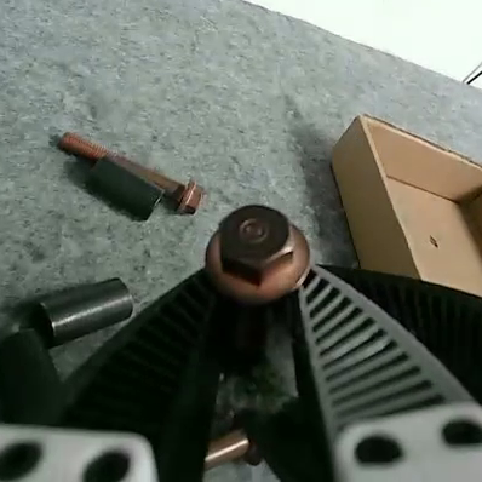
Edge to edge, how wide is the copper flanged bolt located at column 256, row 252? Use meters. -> My estimate is 0.020m.
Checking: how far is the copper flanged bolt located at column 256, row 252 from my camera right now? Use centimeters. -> The camera is 11.3cm from the copper flanged bolt located at column 256, row 252.
